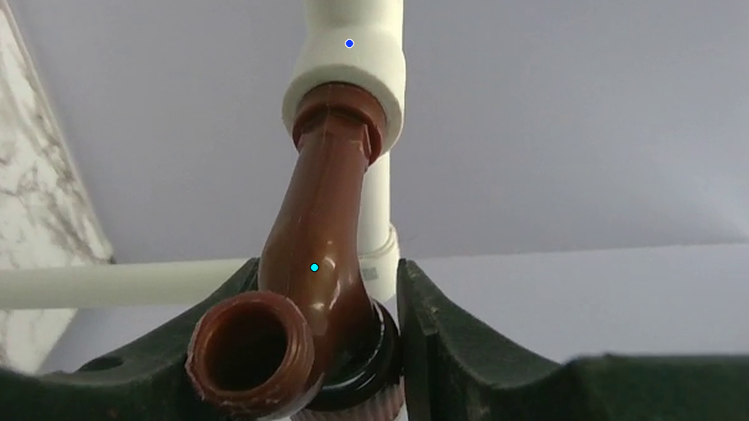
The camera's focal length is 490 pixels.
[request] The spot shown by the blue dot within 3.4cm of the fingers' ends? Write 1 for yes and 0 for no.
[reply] 0
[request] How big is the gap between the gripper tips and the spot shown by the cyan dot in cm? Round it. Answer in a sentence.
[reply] The distance separating the spot shown by the cyan dot from the fingertips is 5cm.
